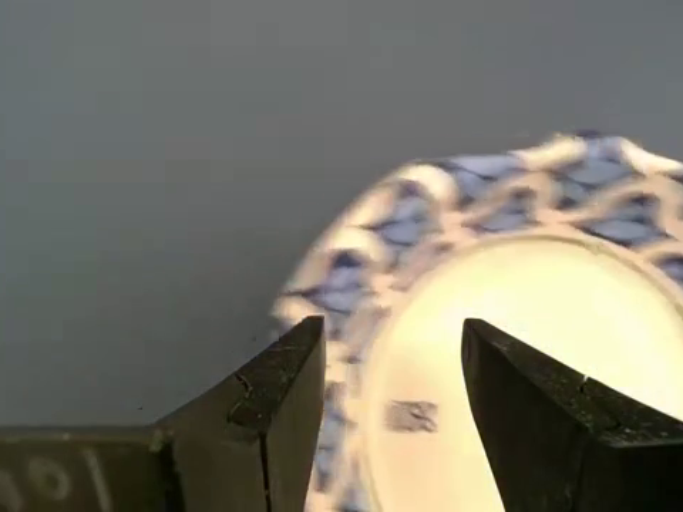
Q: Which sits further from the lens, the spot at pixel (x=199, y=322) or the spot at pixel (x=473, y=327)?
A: The spot at pixel (x=199, y=322) is further away.
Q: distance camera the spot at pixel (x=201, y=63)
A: Somewhere near 18.9 cm.
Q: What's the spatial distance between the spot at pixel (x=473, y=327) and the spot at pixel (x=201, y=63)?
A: Looks like 15.8 cm.
